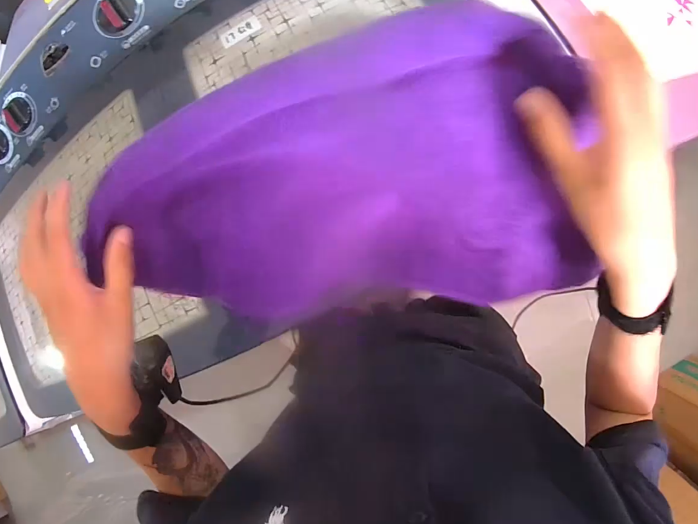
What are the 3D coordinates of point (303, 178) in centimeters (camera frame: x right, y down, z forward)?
(-3.1, -5.7, 25.1)

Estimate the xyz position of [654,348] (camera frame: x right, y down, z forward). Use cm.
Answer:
(26.7, 7.2, 23.7)

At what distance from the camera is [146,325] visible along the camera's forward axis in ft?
1.263

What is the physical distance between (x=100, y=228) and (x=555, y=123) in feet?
1.086

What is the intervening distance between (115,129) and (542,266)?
51.3 cm

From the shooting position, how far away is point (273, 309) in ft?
1.025

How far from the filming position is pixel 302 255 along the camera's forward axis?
282 millimetres

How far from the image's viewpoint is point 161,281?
31.1cm

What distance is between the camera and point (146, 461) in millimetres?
254

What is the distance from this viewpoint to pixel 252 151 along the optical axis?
23.6 centimetres

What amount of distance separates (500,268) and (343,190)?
14.6 cm

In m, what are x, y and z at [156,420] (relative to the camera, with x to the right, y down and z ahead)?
(-0.163, 0.133, 0.263)

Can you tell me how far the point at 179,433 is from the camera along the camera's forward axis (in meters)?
0.289

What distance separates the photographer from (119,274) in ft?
0.757

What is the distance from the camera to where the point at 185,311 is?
37.7 cm

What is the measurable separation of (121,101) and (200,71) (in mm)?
132

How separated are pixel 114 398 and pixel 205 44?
0.394 m
